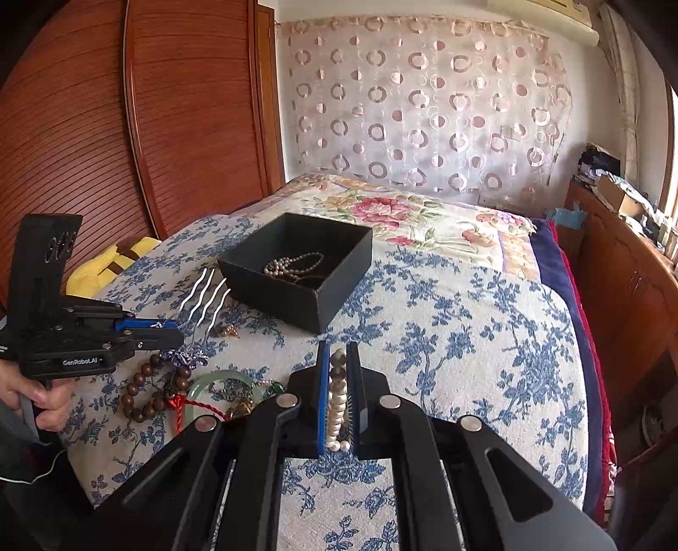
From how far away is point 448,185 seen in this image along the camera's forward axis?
1.819m

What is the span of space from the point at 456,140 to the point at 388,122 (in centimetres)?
54.1

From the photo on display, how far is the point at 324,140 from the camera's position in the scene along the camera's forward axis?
200.0cm

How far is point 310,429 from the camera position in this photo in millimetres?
70

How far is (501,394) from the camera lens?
0.182m

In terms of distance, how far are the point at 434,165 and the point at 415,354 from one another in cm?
196.4

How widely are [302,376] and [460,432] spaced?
60 mm

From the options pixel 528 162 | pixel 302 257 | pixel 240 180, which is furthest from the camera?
pixel 528 162

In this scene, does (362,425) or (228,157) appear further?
(228,157)

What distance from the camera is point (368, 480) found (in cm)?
14.2

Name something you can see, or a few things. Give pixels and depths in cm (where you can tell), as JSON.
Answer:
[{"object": "pale green bangle", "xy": [212, 390]}, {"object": "bed", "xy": [466, 339], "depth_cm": 23.5}, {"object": "wooden bead bracelet", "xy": [148, 394]}, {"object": "floral pillow", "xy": [382, 212], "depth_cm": 115.3}, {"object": "silver hair comb", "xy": [204, 292], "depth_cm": 30.6}, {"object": "beaded strand", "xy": [293, 265]}]

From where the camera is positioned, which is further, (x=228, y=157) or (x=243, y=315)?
(x=228, y=157)

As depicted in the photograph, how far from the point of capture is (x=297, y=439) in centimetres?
6.7

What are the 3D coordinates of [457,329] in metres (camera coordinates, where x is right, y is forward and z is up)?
(0.123, 0.245, -0.045)

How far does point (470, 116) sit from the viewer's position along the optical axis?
1412mm

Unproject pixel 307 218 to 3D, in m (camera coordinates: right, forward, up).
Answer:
(-0.038, 0.328, 0.088)

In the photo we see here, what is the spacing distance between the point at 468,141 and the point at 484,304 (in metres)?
1.858

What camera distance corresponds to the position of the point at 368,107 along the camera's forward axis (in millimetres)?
1683
